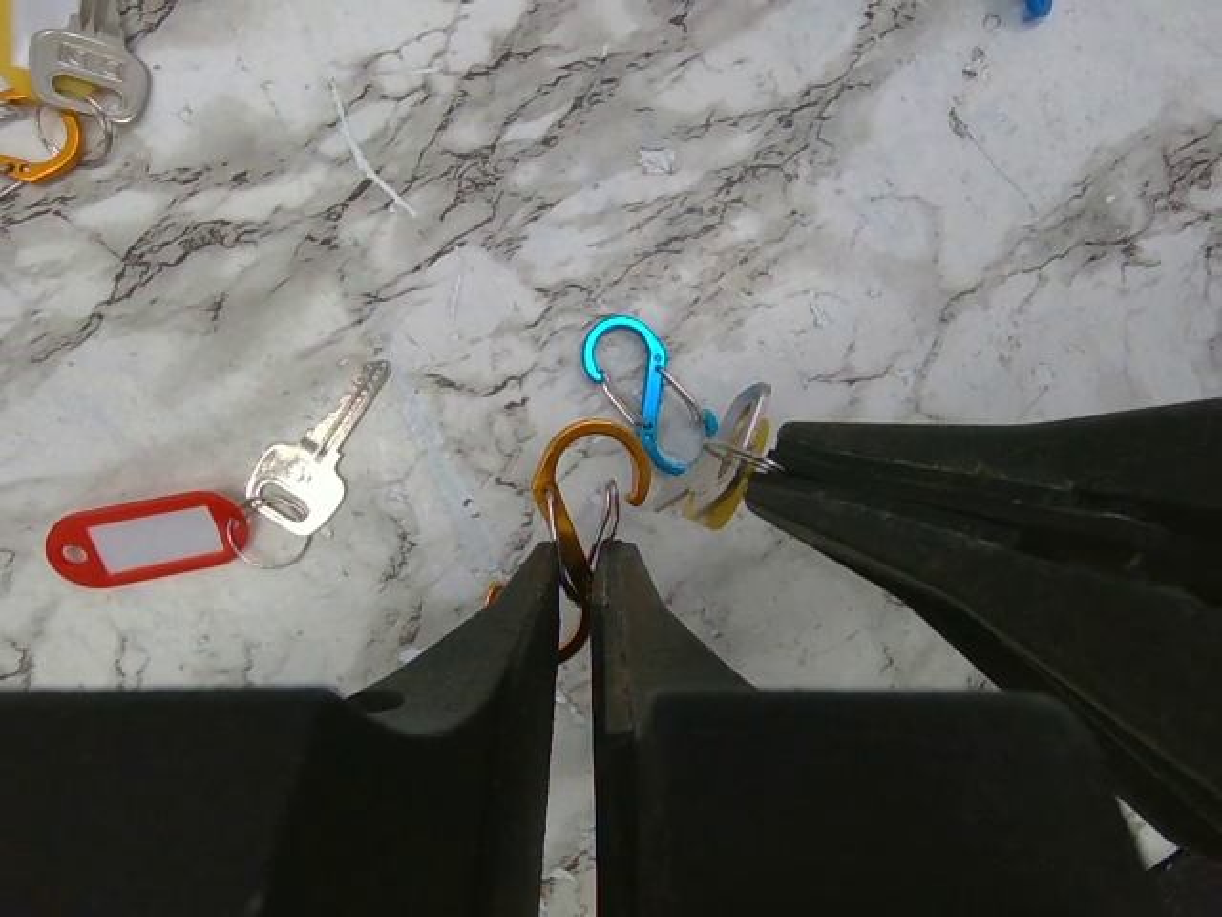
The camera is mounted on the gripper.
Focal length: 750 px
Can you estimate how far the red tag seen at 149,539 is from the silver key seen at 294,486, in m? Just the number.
0.04

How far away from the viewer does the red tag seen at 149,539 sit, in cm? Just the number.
20

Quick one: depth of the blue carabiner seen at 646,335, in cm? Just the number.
21

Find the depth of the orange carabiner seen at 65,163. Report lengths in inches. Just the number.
8

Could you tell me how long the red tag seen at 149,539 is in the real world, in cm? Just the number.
5

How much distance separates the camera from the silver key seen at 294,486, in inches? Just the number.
8

